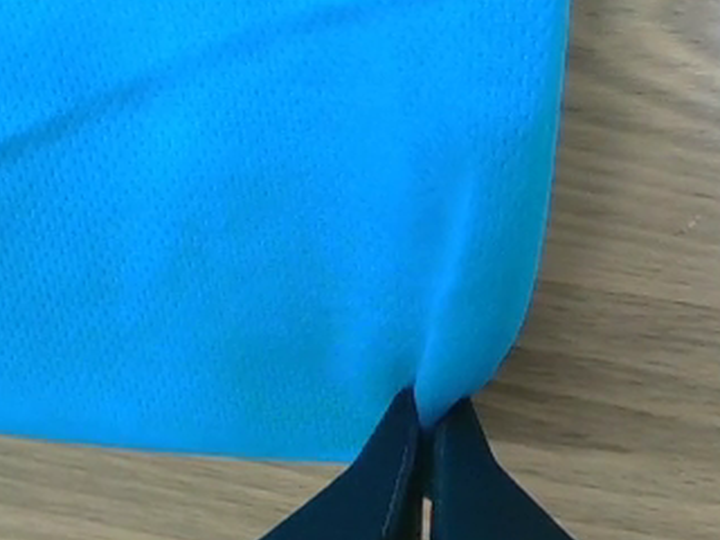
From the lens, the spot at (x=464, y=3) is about 11 cm away.
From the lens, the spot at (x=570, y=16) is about 11 cm away.
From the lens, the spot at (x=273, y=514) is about 18 cm away.
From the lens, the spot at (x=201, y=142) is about 13 cm away.
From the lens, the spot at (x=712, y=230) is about 12 cm away.
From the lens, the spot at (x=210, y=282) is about 14 cm away.
